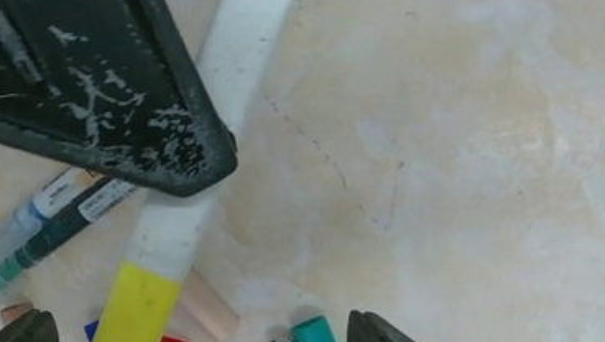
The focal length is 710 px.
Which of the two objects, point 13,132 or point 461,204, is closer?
point 13,132

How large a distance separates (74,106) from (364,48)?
147mm

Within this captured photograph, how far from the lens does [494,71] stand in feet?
0.785

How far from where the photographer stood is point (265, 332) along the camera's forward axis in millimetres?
254

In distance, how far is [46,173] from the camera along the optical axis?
0.265 metres

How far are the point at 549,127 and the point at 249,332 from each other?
0.121 metres

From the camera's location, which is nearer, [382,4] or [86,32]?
[86,32]

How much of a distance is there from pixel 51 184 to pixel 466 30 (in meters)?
0.152

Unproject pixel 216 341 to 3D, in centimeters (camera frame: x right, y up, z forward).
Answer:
(-3.1, -6.1, 24.8)

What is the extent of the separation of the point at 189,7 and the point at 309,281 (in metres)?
0.105

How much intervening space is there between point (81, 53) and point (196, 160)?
0.087 ft

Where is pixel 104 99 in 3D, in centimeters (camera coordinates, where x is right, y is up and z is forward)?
(-3.2, 1.2, 11.3)

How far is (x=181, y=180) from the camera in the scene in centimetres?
12.3

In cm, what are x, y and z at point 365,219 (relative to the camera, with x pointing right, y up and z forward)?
(2.0, -1.7, 24.7)

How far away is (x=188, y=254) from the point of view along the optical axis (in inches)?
5.16

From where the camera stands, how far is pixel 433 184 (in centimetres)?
24.3

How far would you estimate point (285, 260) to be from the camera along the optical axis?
9.91 inches

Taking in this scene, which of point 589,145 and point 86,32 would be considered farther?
point 589,145

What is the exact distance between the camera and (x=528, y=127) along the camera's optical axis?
23.8 cm

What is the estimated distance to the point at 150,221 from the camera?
12.9 cm

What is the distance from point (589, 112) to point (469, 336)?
0.080m
